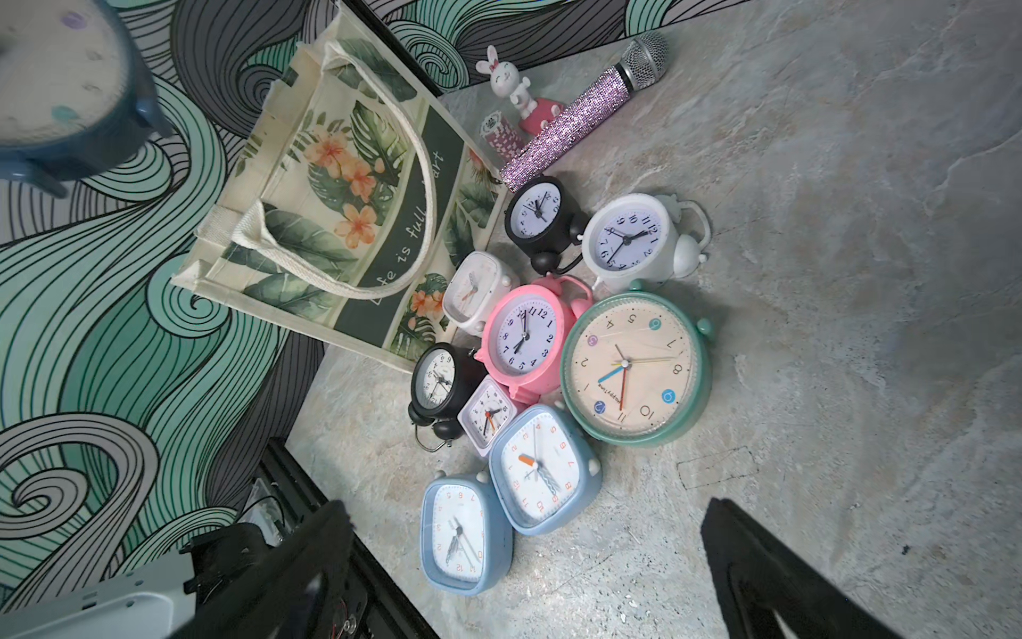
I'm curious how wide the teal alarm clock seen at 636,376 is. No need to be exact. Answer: 13 cm
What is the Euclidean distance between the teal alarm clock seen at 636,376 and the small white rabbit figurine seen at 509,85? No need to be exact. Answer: 41 cm
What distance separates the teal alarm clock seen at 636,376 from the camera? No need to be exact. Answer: 31 cm
